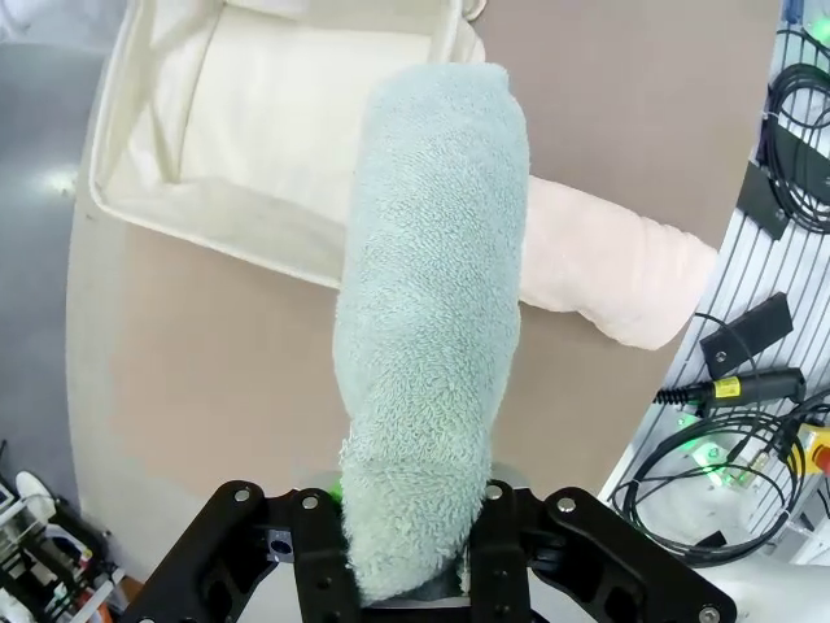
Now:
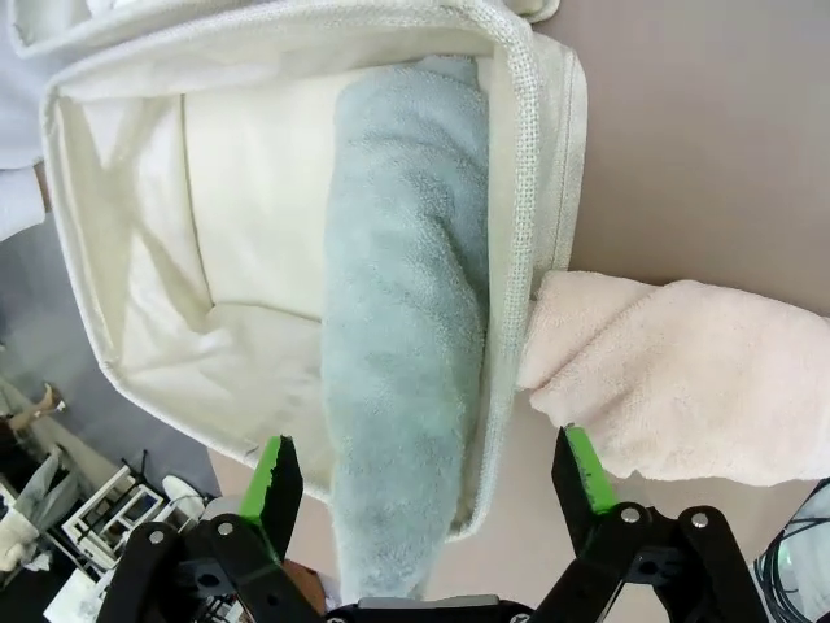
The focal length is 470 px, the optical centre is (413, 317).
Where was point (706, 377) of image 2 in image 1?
[542, 212]
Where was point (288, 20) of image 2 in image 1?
out of view
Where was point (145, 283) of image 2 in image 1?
[141, 141]
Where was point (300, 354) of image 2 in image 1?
[251, 209]
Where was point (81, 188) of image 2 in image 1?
[133, 47]
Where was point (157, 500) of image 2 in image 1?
[8, 497]
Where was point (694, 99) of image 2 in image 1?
[549, 77]
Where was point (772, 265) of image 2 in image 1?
[596, 187]
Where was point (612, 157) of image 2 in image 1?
hidden
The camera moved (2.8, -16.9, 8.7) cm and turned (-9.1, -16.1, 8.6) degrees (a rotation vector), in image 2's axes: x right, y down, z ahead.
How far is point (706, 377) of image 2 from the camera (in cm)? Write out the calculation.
Same point in image 1: (542, 212)
Lens distortion: too large to triangulate
Depth ~ 18.4 cm
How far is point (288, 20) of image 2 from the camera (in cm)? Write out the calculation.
Same point in image 1: out of view, so can't triangulate
Depth ~ 12.5 cm
